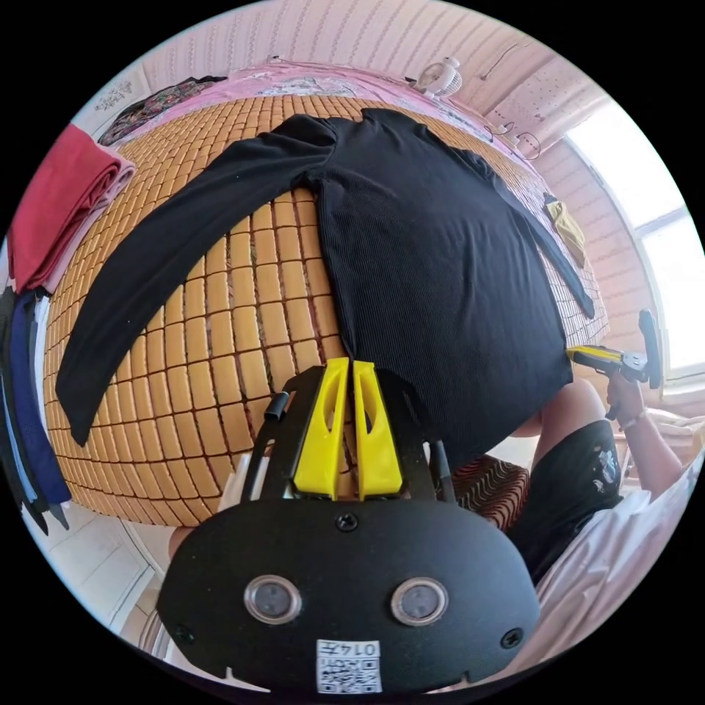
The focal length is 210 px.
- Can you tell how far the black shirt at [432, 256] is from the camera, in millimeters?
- About 210 millimeters.
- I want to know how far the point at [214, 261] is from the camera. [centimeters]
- About 15.1 centimeters.
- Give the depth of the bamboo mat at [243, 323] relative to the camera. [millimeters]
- About 153 millimeters.
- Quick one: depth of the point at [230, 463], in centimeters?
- About 13.6 centimeters.
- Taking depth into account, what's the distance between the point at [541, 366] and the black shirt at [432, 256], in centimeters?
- About 23.9 centimeters.
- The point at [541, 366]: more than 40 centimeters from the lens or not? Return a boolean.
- False
